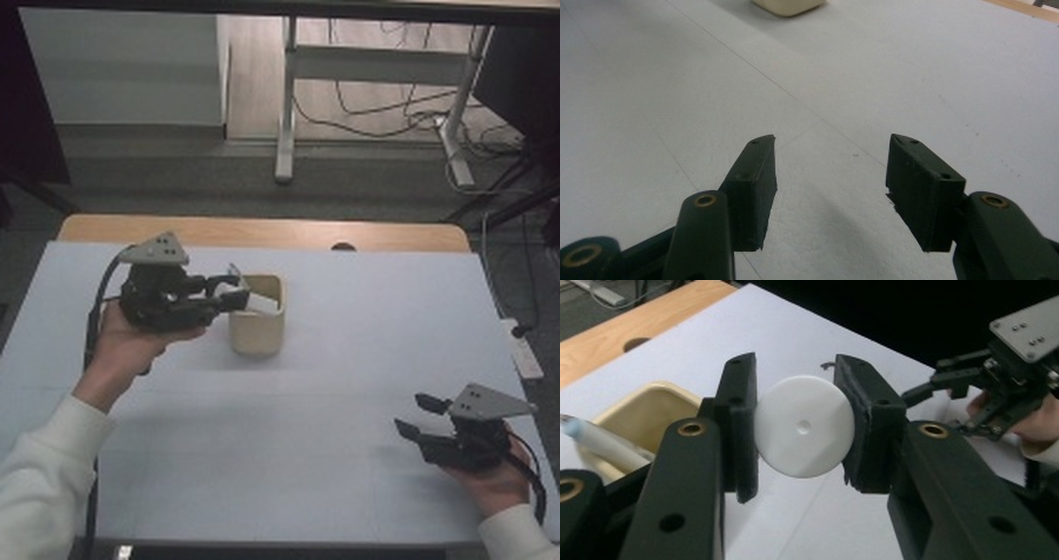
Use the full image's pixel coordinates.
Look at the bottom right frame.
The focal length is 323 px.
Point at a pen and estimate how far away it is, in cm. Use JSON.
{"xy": [598, 446], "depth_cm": 18.3}
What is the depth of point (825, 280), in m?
1.044
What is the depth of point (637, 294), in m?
1.698
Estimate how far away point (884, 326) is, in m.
1.005
